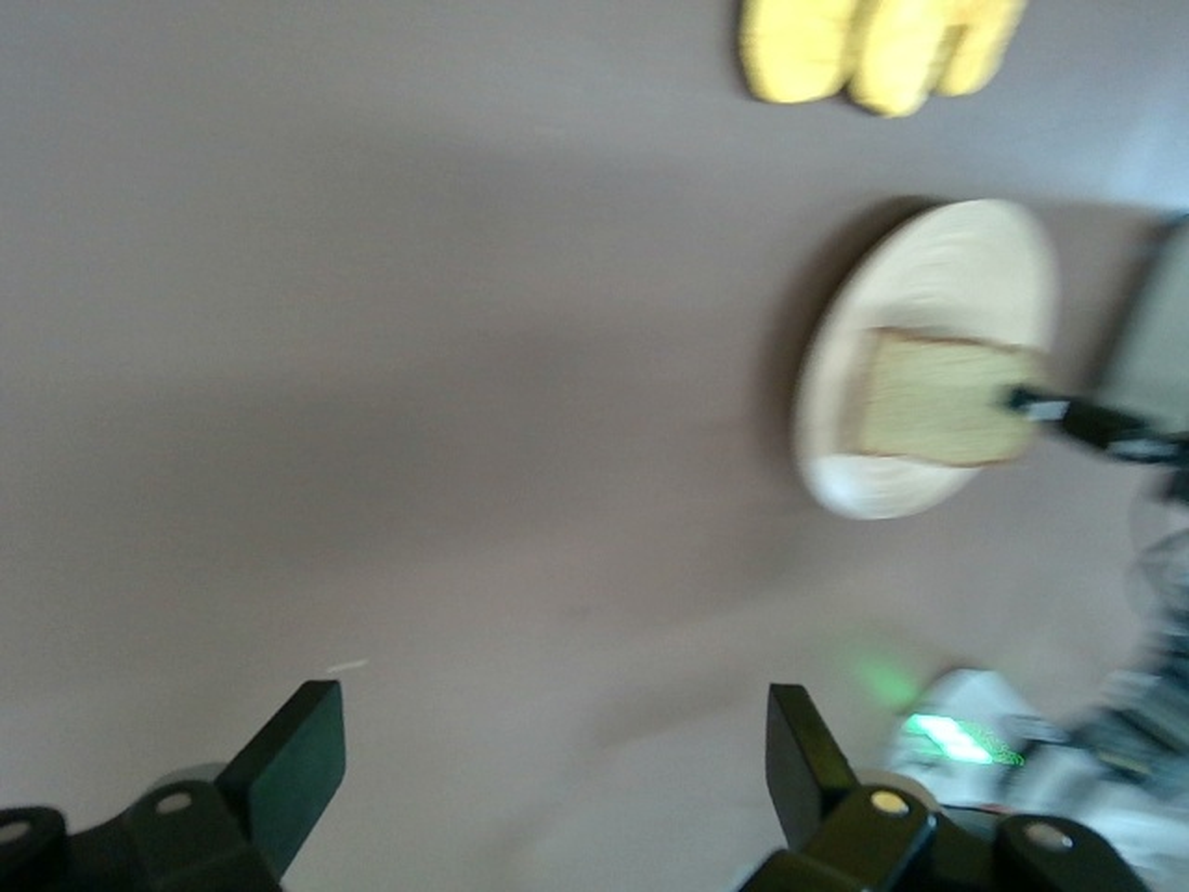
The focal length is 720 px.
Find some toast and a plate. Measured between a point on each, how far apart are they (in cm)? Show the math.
Toast: at (937, 398), depth ≈ 64.0 cm
Plate: at (968, 261), depth ≈ 63.9 cm
Difference across the image ≈ 12.6 cm
Depth difference = 64.0 - 63.9 = 0.1 cm
Straight-line distance = sqrt(difference across the image^2 + depth difference^2) = sqrt(12.6^2 + 0.1^2) = 12.6 cm
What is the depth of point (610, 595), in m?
0.622
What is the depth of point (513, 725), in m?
0.629
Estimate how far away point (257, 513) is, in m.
0.437
